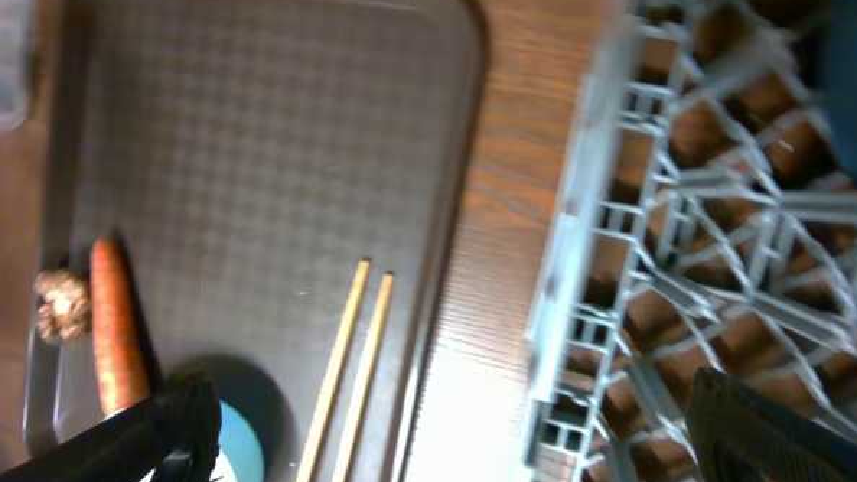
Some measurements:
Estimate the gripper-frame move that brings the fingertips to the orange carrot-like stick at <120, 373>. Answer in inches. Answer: Left by 9.4 inches, then down by 6.0 inches, then forward by 7.3 inches.
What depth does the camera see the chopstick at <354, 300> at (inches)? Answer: 12.3 inches.
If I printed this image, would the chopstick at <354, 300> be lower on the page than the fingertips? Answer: No.
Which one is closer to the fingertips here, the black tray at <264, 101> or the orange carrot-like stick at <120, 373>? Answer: The black tray.
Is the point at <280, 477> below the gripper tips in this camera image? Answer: Yes.
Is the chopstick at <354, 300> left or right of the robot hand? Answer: Left.
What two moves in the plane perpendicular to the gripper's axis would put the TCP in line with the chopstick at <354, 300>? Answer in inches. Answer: Left by 2.8 inches, then down by 3.8 inches.
